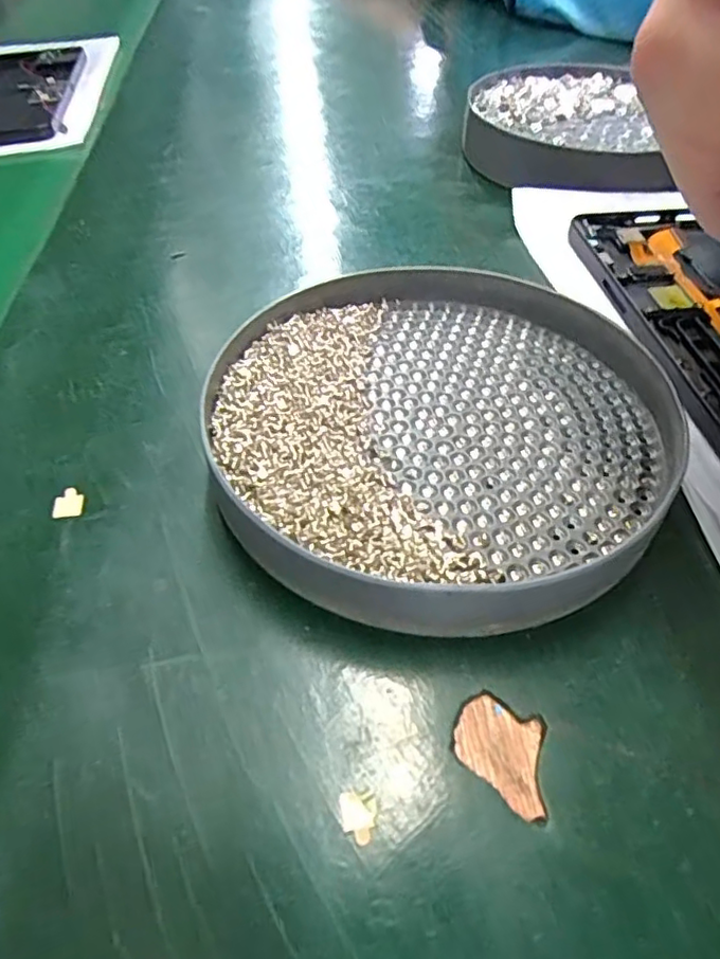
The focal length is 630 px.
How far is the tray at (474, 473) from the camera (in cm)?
16.1
